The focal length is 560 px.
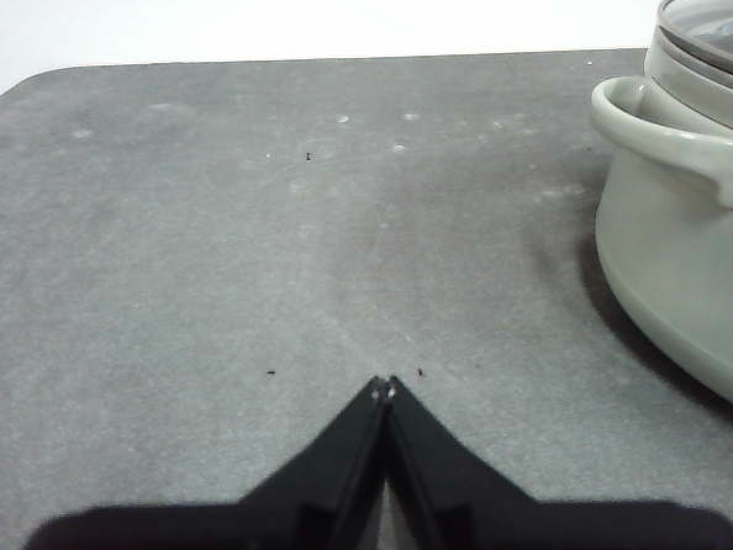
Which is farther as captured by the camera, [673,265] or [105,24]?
[105,24]

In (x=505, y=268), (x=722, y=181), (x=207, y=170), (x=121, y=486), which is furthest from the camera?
(x=207, y=170)

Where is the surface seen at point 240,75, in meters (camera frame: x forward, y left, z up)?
(0.653, 0.145, 0.229)

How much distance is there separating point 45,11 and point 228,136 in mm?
353

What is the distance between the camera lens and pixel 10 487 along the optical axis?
22.7 centimetres

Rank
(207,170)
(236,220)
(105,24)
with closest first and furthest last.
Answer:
1. (236,220)
2. (207,170)
3. (105,24)

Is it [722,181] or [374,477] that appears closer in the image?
[374,477]

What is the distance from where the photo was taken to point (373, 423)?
105mm

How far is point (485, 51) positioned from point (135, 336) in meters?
0.579

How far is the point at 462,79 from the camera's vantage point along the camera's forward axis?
616mm

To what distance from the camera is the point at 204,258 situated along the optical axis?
353 millimetres

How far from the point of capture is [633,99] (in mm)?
234

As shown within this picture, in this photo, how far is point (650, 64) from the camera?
0.237m

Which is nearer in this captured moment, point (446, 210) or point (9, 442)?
point (9, 442)

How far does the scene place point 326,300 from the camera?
12.43 inches

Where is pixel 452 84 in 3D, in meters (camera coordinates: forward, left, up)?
(0.605, -0.093, 0.206)

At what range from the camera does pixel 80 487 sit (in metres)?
0.225

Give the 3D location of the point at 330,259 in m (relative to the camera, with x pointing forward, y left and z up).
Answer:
(0.347, 0.023, 0.010)

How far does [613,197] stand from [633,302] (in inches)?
2.06

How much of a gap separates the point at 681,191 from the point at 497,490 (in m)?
0.179

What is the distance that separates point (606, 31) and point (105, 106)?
586 millimetres

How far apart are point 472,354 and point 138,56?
2.038 ft

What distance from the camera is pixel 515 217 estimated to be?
380 millimetres
